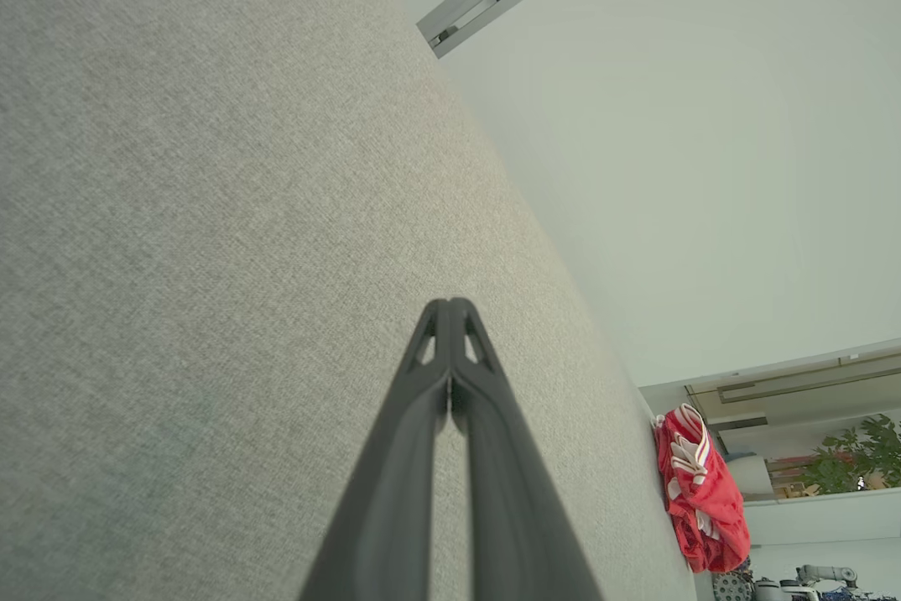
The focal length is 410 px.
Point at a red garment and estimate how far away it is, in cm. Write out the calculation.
Position in the image: (705, 502)
Edges: (671, 411), (728, 570)
Size in pixels = √((728 − 671)² + (570 − 411)²) = 169 px
Actual size ≈ 21.1 cm
Distance from the camera = focal length × actual size ÷ size in pixels = 410 × 21.1 ÷ 169 = 51.2 cm
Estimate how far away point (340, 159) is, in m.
0.20
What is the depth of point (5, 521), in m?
0.10
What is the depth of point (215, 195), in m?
0.15
